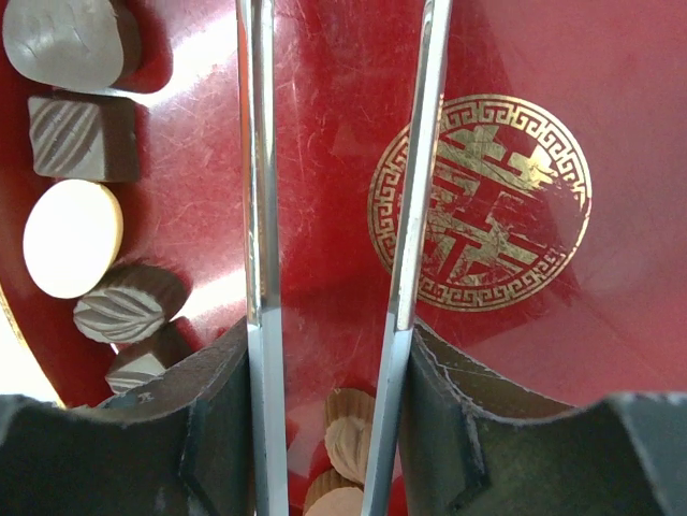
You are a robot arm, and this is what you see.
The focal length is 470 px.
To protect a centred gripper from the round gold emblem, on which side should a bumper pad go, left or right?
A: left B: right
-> B
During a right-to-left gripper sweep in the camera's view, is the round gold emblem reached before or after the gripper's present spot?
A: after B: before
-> B
